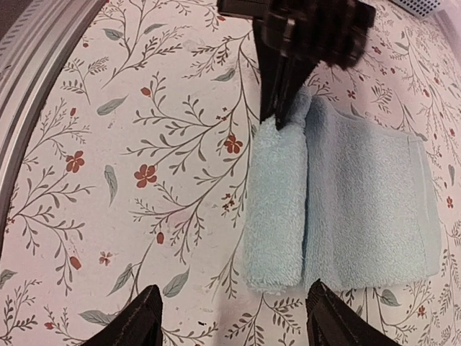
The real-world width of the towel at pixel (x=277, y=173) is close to 4cm.
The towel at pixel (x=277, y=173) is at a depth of 16cm.
